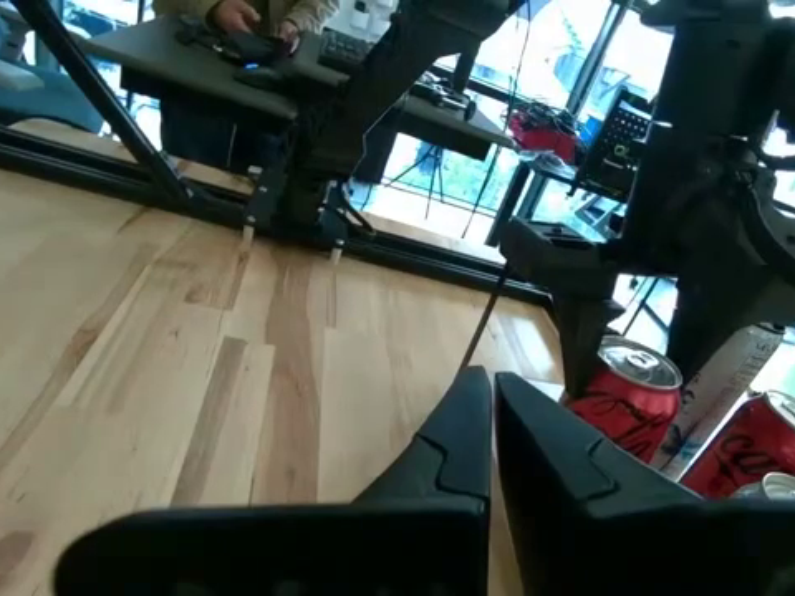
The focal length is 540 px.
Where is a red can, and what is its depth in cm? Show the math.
Position in the image: (628, 404)
Opposite edges: (595, 375), (673, 419)
Span in the image = √((673 - 595)² + (419 - 375)²) = 90 px
Physical span ≈ 5.4 cm
Depth = focal length × physical span / span in the image = 540 × 5.4 / 90 = 32.4 cm
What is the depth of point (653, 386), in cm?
30.4
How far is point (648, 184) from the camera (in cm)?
28.0
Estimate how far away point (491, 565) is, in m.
0.37
